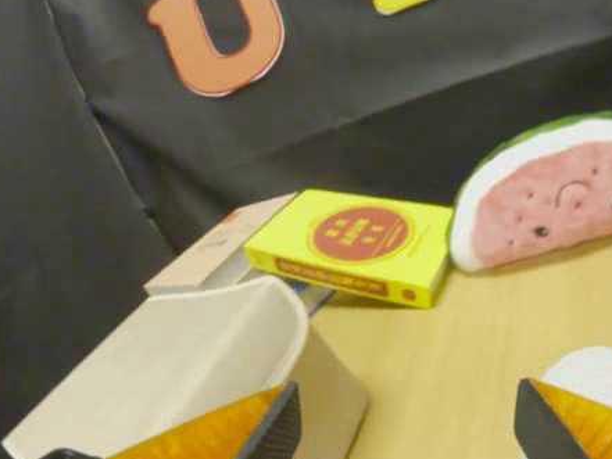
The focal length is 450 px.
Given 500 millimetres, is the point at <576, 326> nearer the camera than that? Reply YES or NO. YES.
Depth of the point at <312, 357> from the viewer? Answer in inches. 13.2 inches.
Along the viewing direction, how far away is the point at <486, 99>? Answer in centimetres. 67.9 centimetres.
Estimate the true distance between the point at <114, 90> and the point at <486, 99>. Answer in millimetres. 901 millimetres.
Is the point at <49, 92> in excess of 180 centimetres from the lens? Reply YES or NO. NO.
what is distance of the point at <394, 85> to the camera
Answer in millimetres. 740 millimetres.
